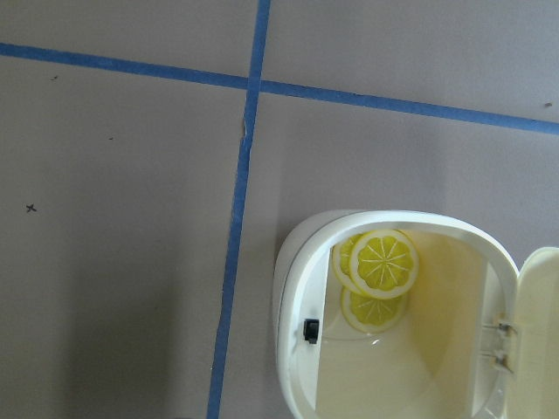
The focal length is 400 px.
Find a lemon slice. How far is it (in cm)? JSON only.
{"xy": [383, 257], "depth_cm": 33.3}
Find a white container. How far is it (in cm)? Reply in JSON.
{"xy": [472, 349], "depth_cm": 23.5}
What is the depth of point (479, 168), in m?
0.35
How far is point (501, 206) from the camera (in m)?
0.36
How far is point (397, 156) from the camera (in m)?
0.35
